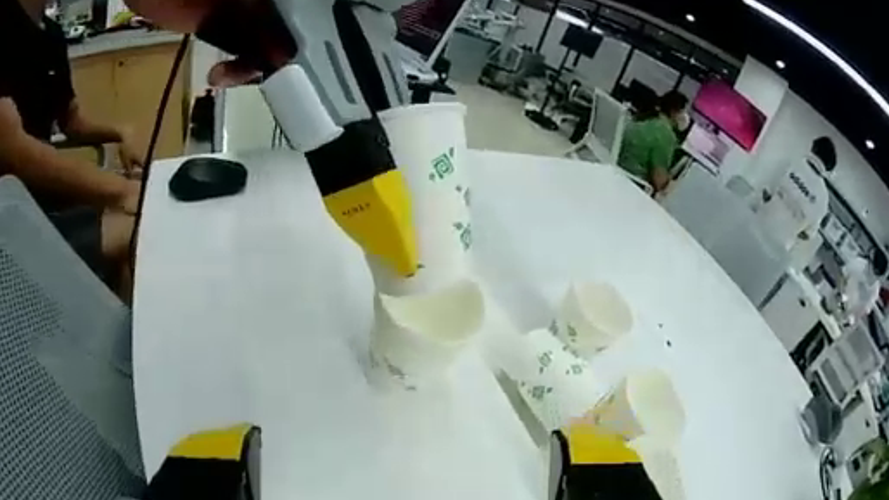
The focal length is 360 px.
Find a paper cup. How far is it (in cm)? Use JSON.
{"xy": [426, 132], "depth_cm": 14.6}
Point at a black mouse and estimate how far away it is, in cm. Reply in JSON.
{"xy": [203, 179], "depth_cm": 37.9}
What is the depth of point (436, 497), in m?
0.213
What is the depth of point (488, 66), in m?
4.496
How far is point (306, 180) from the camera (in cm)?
46.7
